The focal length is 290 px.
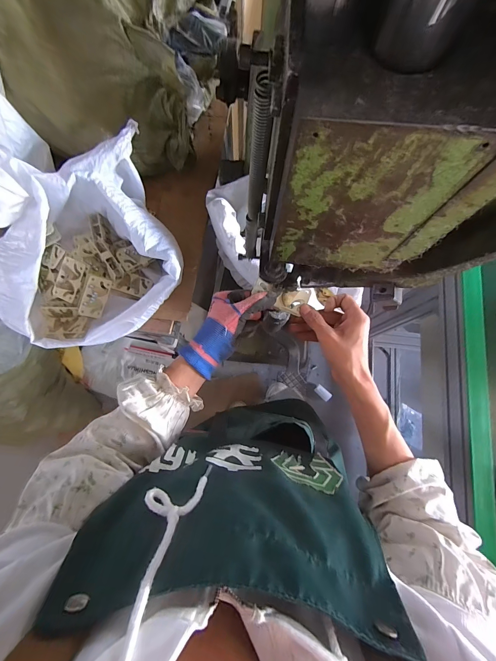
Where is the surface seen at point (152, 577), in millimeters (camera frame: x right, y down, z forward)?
(-55, 142, 166)

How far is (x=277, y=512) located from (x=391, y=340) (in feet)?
4.089

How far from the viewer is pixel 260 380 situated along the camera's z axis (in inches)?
56.39

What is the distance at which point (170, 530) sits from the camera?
20.5 cm

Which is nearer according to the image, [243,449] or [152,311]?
[243,449]

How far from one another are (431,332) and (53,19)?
1.022 metres

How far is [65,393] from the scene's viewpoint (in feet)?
4.034

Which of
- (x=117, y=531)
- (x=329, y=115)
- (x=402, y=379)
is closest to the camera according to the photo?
(x=329, y=115)

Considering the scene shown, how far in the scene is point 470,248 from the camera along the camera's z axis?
0.199 m

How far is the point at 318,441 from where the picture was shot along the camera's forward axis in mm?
522

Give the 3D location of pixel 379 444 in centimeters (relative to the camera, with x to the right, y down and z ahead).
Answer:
(15.8, 13.6, 34.5)

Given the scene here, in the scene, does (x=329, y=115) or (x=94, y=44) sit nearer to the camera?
(x=329, y=115)

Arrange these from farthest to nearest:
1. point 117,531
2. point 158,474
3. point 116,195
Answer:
point 116,195 > point 158,474 > point 117,531

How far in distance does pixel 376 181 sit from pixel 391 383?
1348 millimetres

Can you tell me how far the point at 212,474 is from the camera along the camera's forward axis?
27.9cm

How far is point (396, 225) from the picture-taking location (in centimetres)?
16.3

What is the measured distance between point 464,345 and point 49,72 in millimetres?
958

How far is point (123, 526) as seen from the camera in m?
0.222

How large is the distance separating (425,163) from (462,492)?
0.701m

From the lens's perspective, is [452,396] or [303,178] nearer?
[303,178]

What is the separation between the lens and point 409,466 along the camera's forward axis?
32.5cm

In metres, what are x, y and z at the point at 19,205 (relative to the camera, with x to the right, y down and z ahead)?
(-0.372, -0.204, 0.469)

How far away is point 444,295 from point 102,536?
801 mm
